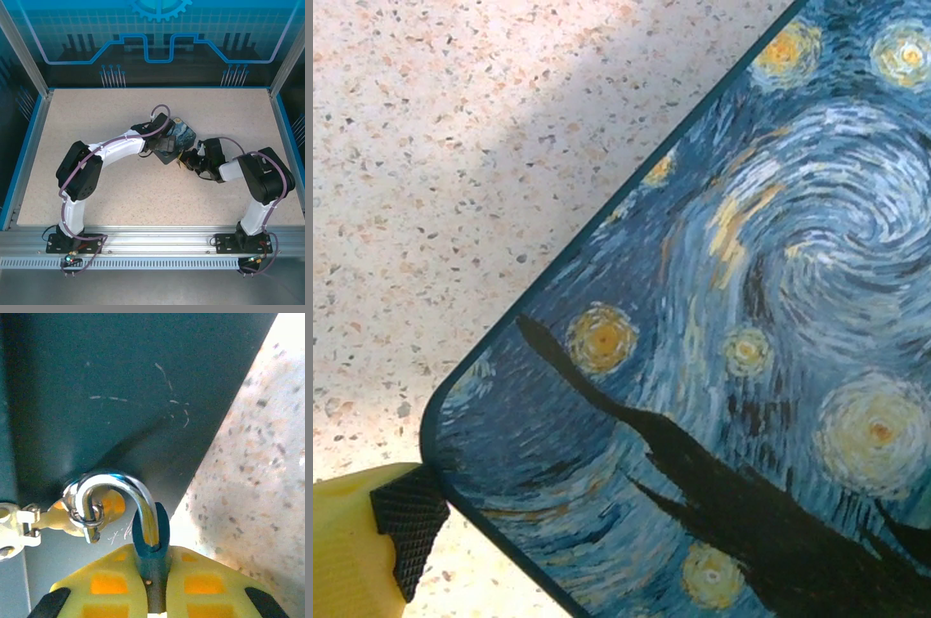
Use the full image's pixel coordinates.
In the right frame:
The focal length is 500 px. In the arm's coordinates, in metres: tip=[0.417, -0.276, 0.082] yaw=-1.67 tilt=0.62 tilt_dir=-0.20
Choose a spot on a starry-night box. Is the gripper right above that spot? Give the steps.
Starry-night box: pixel (816, 256)
Spot straight below the gripper: (680, 490)
Error right in the image ≈ 0.026 m
Error up in the image ≈ 0.045 m
Image right, in the arm's axes = (cos(yaw), sin(yaw)) = (cos(-1.67), sin(-1.67)) = (-0.099, -0.995)
Image up, in the arm's axes = (-sin(yaw), cos(yaw)) = (0.995, -0.099)
Move = error right × image right + error up × image up = 0.026 × (-0.099, -0.995) + 0.045 × (0.995, -0.099) = (0.042, -0.030) m
New position = tip + move = (0.417, -0.276) + (0.042, -0.030) = (0.459, -0.306) m
Length of the move = √(0.042² + (-0.030)²) = 0.052 m
Lined up (within 0.02 m)? 0.052 ≥ 0.02, so no
